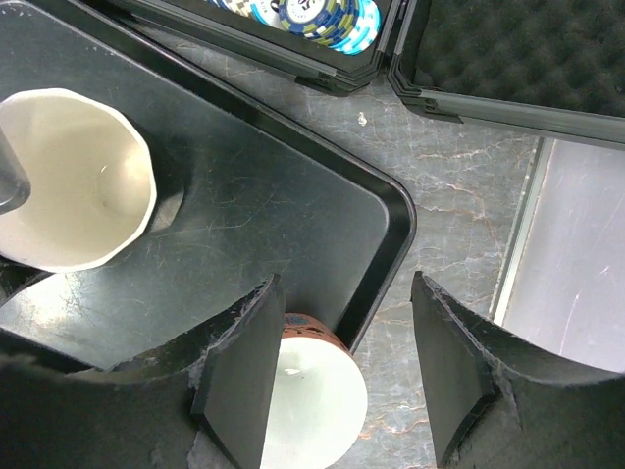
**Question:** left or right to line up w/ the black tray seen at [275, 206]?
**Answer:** Left, as far as I can tell.

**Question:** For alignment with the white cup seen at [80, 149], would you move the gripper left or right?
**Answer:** From what I can see, left.

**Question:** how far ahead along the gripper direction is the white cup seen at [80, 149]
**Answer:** It's 10.7 cm.

